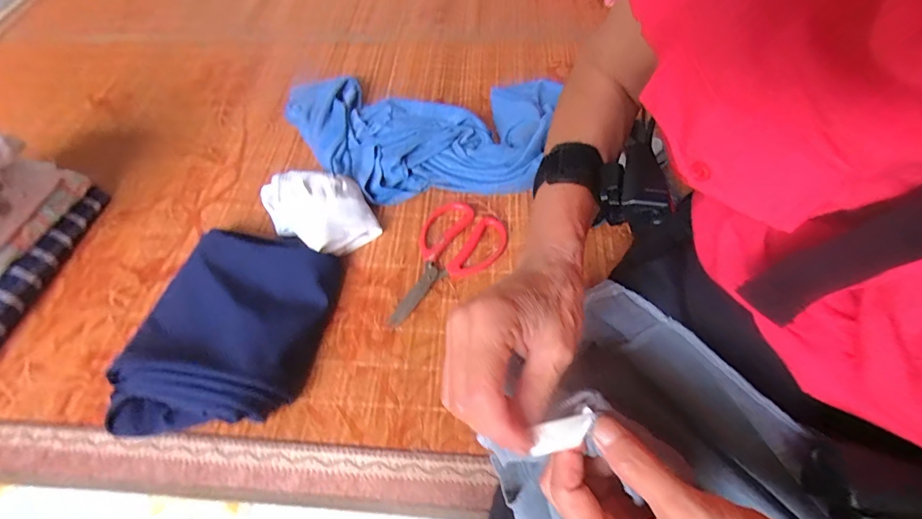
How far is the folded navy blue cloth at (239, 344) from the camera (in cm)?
45.6
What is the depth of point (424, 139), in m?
0.603
